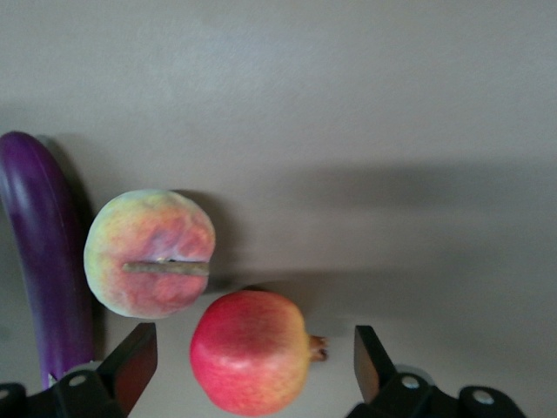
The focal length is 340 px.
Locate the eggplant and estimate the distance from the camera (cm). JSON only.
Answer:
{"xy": [43, 252], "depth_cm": 22.5}

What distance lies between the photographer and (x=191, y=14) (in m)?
0.212

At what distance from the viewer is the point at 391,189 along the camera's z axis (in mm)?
223

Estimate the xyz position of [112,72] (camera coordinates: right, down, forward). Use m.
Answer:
(-0.114, -0.094, 0.227)

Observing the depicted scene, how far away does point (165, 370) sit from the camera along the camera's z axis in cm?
27.8

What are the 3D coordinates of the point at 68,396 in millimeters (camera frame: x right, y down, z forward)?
(-63, 55, 99)

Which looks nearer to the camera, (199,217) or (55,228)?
(199,217)

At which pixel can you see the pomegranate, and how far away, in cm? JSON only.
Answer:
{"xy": [251, 353], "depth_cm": 18.9}

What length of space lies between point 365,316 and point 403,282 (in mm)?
38

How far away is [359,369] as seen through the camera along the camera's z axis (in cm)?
13.8

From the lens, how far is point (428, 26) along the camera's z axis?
7.81 inches

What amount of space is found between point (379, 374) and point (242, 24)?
0.676 ft

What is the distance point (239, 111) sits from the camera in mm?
223

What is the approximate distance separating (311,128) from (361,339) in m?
0.137

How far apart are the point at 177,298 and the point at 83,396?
0.317ft

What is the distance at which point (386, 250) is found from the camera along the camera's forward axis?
23.3 centimetres

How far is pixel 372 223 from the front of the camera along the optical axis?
0.230 meters

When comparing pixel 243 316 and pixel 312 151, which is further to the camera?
pixel 312 151

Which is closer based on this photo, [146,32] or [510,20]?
[510,20]
